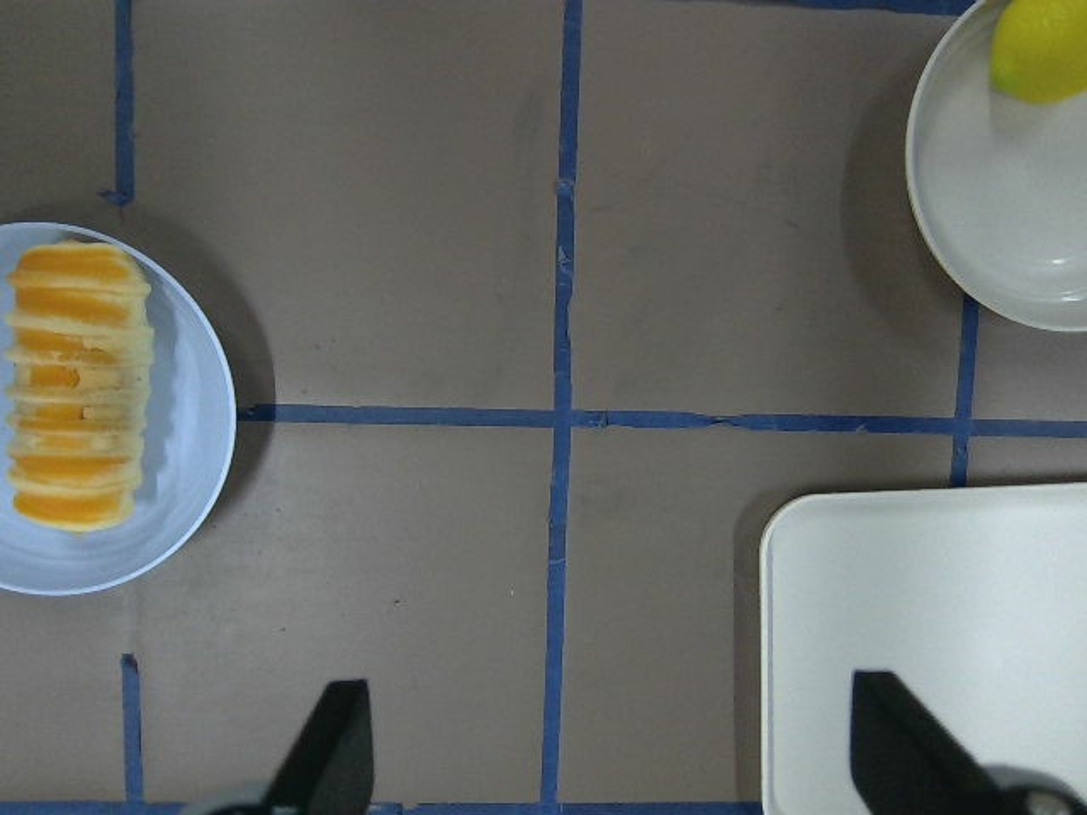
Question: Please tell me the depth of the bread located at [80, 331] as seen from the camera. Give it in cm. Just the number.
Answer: 39.6

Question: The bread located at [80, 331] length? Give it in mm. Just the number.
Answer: 149

